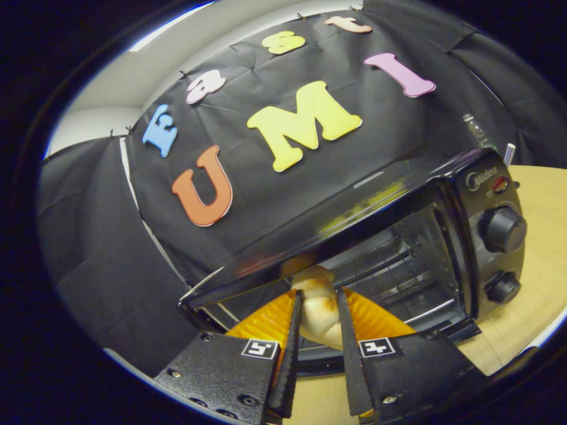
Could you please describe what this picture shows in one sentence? A gripper holds a pale, bread-like item with browned patches in front of a black toaster oven, with colourful letters on a black cloth behind it.
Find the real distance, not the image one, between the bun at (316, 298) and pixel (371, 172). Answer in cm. ~53.0 centimetres
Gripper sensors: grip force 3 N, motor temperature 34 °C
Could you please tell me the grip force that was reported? The reported grip force is 3 N.
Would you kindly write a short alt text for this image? Fisheye view of a gripper holding a bread-like item at a toaster oven.
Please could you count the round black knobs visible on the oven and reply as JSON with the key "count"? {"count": 2}
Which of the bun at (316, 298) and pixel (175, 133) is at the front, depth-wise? The bun at (316, 298), by the look of it.
